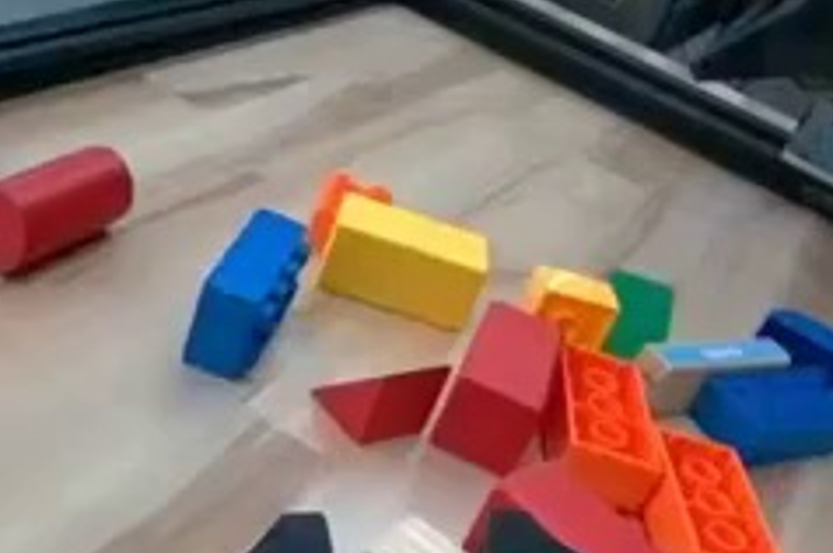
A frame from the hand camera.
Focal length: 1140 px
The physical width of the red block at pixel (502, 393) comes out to 1.2 in.
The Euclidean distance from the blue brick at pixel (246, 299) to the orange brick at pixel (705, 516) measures 6.4 in.
